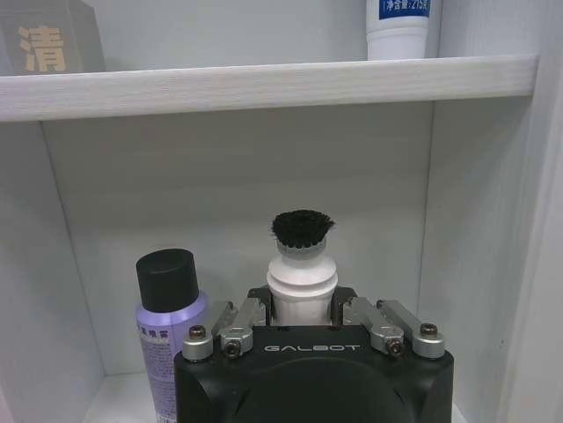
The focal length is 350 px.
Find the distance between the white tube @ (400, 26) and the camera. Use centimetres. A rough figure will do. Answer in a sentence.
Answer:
The range from the camera to the white tube @ (400, 26) is 19 cm.
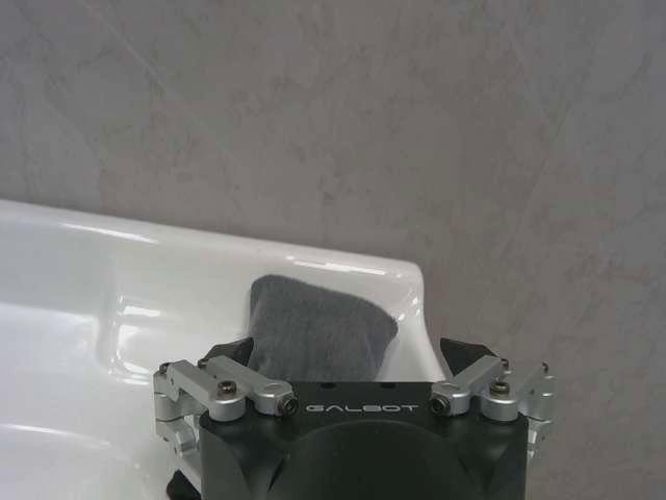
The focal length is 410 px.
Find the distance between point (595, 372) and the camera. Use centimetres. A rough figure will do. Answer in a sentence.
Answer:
The range from the camera to point (595, 372) is 42 cm.
